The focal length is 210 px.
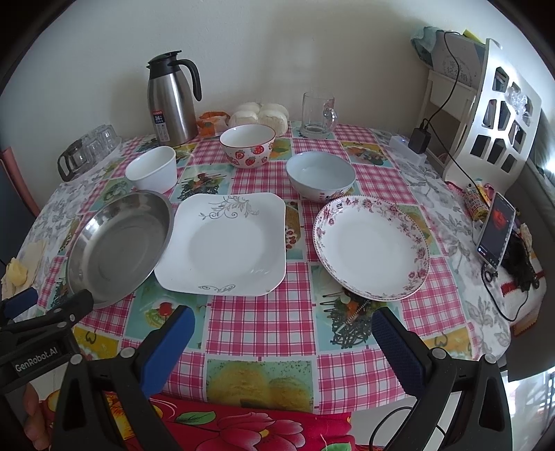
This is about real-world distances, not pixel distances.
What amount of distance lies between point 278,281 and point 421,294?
212 millimetres

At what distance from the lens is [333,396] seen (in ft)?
0.608

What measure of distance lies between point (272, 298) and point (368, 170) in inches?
13.98

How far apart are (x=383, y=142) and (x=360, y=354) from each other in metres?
0.578

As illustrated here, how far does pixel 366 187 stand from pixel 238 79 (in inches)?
20.35

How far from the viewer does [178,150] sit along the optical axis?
0.489 meters

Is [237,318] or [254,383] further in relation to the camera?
[237,318]

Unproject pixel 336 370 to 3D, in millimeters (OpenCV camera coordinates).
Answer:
(62, 141, 203)

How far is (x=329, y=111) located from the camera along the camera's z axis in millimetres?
443

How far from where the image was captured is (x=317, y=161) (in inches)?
14.50

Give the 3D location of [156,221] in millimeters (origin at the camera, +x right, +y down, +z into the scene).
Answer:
(-220, -40, 329)

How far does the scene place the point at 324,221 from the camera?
1.015ft

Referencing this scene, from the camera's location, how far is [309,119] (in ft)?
1.585

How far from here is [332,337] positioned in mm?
229

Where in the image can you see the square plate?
(225, 243)

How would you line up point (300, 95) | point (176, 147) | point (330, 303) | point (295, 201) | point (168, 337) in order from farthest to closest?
point (300, 95) → point (176, 147) → point (295, 201) → point (330, 303) → point (168, 337)

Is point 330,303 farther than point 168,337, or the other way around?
point 330,303

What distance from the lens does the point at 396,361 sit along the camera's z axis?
0.074 metres
